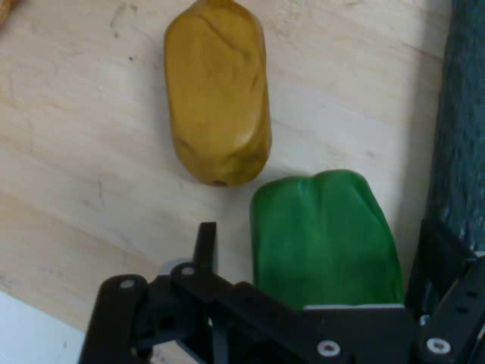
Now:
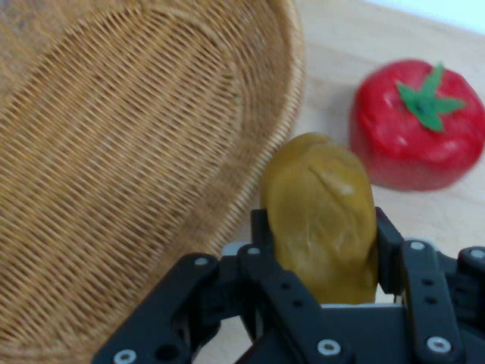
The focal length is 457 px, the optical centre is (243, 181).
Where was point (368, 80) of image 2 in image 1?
out of view
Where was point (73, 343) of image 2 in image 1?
out of view
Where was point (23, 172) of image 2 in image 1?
out of view
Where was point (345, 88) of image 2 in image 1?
out of view
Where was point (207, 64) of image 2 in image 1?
out of view
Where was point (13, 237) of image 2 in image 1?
out of view
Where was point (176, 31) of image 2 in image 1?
out of view
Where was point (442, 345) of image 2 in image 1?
on the gripper
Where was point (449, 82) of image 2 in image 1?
out of view
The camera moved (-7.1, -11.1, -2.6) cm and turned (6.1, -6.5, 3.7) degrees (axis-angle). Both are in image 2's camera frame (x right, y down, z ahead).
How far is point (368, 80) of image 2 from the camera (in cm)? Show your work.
Match in image 1: out of view, so can't triangulate
Depth ≈ 28.1 cm
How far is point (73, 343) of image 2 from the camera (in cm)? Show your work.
Match in image 1: out of view, so can't triangulate
Depth ≈ 29.3 cm
